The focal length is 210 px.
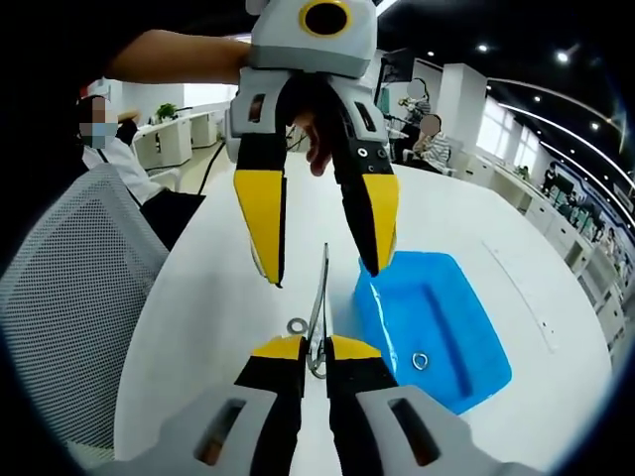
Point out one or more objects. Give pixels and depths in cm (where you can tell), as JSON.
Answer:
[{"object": "tweezers", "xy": [319, 297]}, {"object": "stray washer", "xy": [298, 325], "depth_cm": 18.8}]

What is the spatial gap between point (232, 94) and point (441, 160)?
3975 mm

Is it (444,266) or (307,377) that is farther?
(444,266)

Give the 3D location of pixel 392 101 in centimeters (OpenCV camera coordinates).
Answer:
(64.0, -123.0, 145.4)

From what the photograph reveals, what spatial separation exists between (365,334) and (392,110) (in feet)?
6.28

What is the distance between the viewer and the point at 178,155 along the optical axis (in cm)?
249.0

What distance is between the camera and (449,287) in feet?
0.67

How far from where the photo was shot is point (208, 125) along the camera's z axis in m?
3.06

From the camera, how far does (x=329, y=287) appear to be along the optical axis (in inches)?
9.12

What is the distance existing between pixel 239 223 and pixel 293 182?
185 mm

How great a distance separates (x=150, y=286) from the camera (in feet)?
0.68

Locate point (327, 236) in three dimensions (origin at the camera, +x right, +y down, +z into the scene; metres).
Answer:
(0.013, -0.008, 0.306)

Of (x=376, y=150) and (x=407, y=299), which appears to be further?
(x=407, y=299)

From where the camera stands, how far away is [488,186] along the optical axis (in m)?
2.12

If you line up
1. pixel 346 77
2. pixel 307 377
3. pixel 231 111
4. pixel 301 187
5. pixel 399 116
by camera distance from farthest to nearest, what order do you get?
pixel 399 116, pixel 301 187, pixel 307 377, pixel 346 77, pixel 231 111

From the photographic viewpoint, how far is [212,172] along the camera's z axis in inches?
93.11

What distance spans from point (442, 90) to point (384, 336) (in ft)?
15.07

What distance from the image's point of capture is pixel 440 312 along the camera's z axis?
20.7cm
